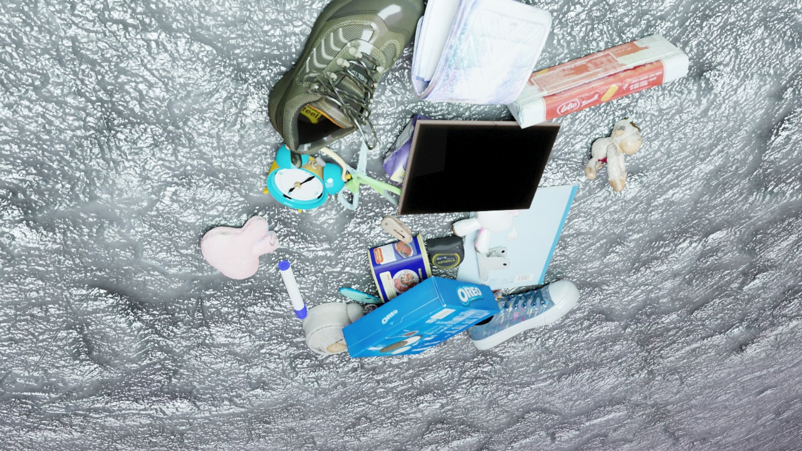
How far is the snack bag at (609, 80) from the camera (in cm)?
74.9
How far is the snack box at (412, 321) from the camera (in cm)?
100.7
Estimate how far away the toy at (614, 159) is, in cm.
87.1
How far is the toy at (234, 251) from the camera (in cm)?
85.3
